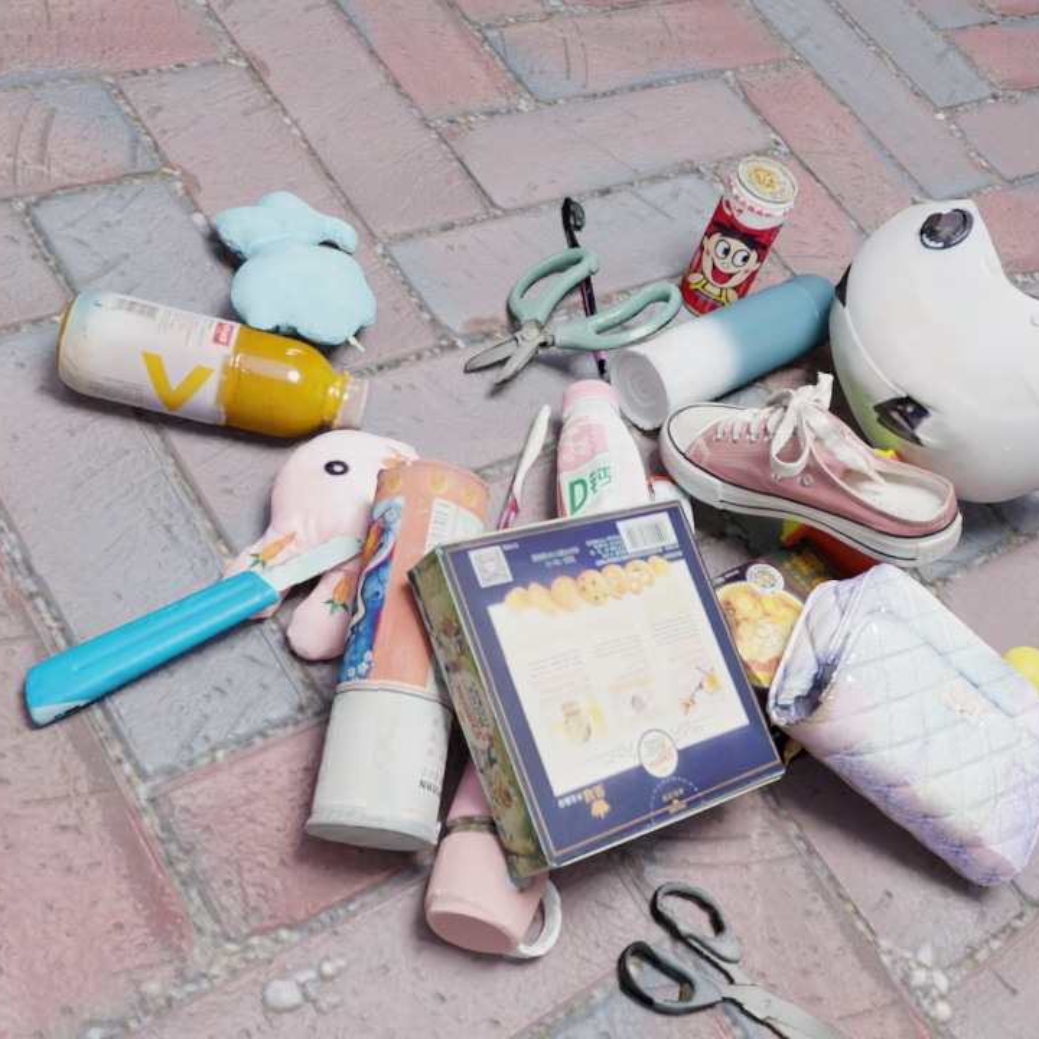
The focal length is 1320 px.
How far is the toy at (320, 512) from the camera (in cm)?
82.9
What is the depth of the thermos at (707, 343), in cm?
103.9
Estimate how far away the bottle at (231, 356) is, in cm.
85.7
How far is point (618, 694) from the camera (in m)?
0.731
